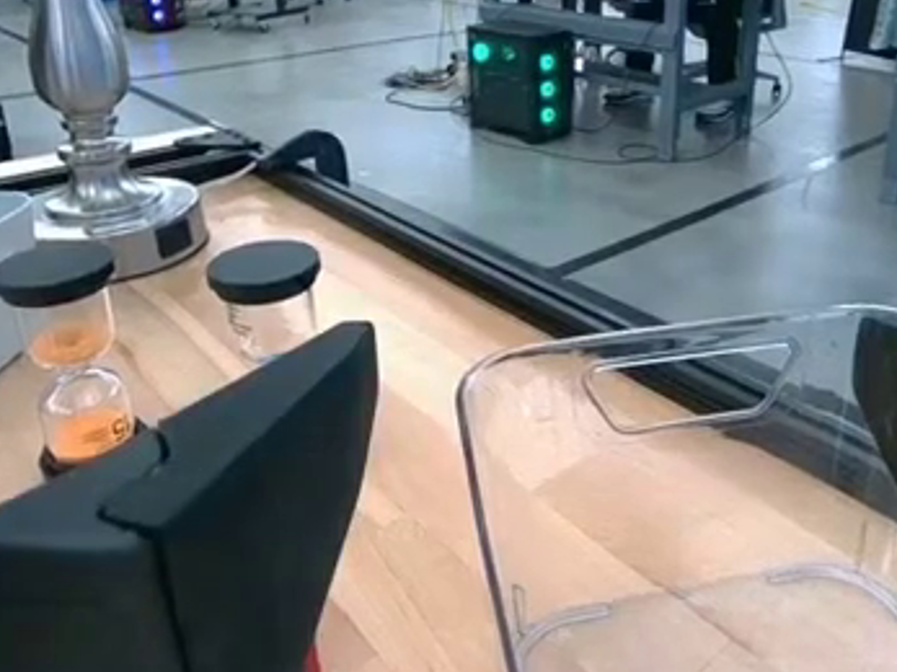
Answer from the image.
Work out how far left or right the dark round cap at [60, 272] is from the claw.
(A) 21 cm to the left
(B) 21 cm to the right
A
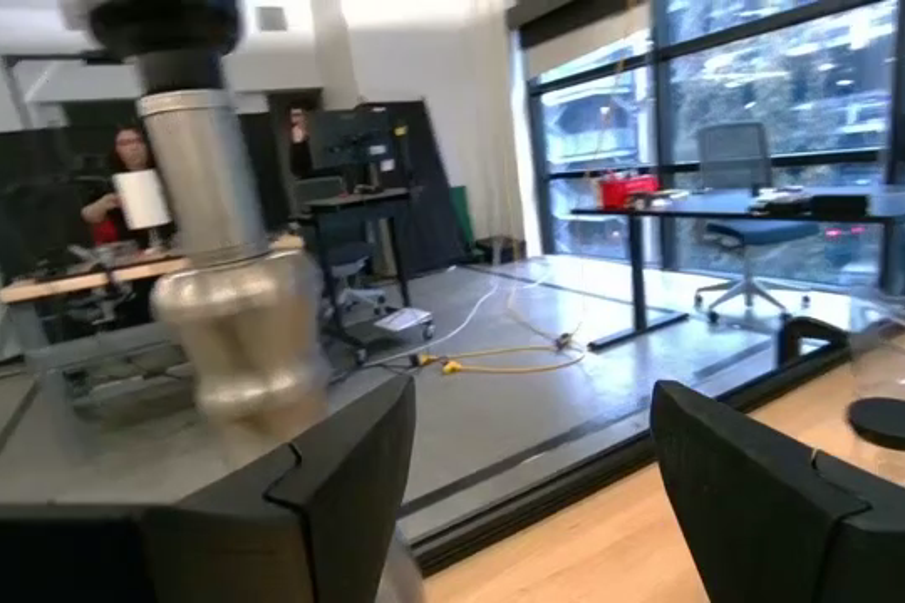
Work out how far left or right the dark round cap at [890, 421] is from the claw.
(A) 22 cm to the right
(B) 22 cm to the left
A
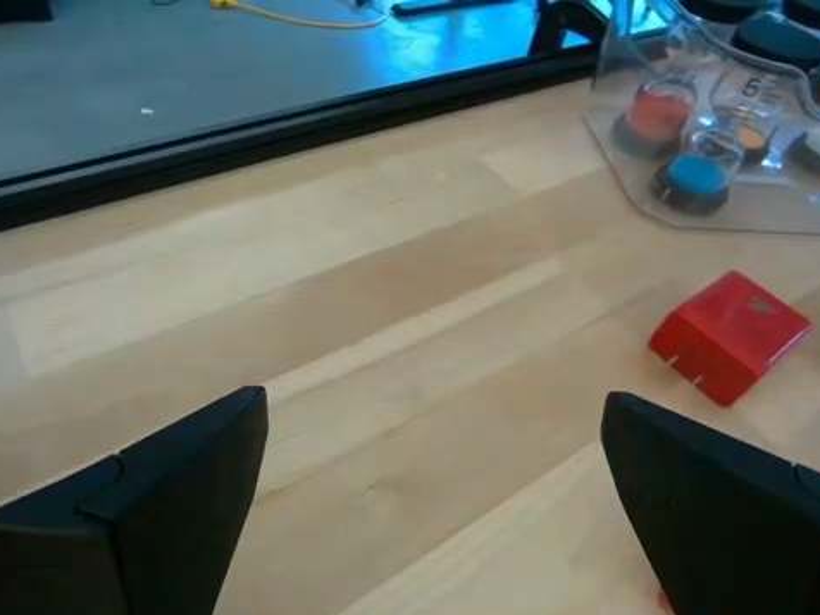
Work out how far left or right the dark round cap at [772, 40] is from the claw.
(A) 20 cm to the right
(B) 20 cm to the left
A
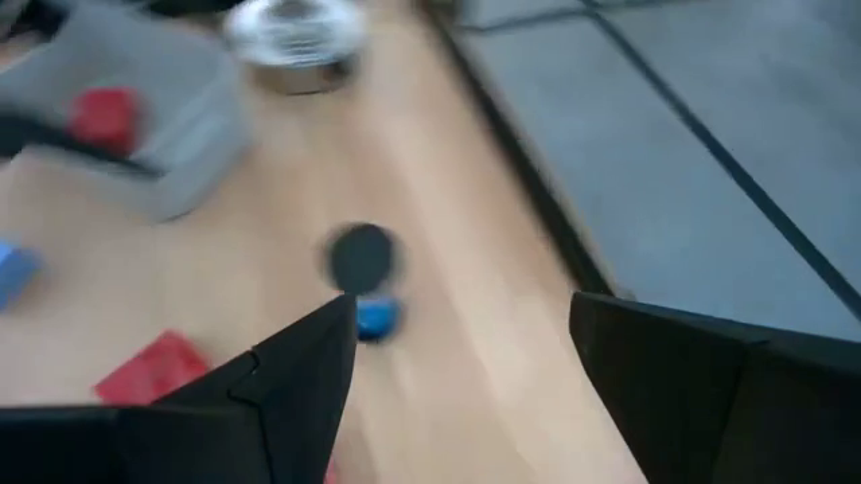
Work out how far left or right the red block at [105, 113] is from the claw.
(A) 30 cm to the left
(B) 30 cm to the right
A
